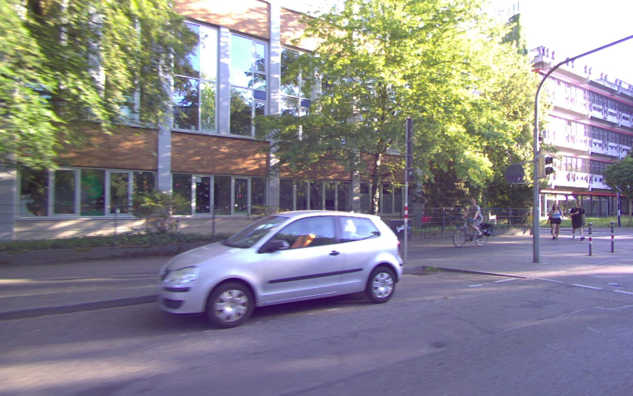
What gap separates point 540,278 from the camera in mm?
7214

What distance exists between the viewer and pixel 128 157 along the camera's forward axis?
13.0m

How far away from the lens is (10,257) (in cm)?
818

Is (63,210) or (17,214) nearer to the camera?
(17,214)

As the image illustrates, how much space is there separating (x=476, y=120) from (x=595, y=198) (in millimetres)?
45737

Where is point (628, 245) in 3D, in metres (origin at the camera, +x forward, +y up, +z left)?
(12.87, -1.76, -11.99)

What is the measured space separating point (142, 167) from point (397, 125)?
31.6 feet

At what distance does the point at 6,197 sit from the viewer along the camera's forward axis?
11.3 meters

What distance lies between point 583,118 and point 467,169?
131 ft

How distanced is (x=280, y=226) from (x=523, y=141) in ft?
55.7

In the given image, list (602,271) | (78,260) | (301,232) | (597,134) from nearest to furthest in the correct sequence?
(301,232) < (602,271) < (78,260) < (597,134)

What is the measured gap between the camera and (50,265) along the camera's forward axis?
26.6 ft

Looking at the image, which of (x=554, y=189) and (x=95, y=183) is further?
(x=554, y=189)

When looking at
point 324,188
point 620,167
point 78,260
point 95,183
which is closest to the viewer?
point 78,260

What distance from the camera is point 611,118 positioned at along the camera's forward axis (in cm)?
4448

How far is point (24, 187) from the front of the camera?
45.6 ft

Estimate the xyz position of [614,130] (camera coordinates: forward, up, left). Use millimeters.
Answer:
(46957, 9045, -41669)

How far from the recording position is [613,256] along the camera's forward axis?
10.2 metres

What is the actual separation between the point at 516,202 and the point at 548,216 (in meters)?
2.81

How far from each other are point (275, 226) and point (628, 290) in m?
6.49

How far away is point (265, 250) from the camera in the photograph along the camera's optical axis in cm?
472

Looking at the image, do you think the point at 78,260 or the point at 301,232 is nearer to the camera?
the point at 301,232

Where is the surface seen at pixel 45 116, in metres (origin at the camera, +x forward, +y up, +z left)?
(7.23, 1.61, 5.55)
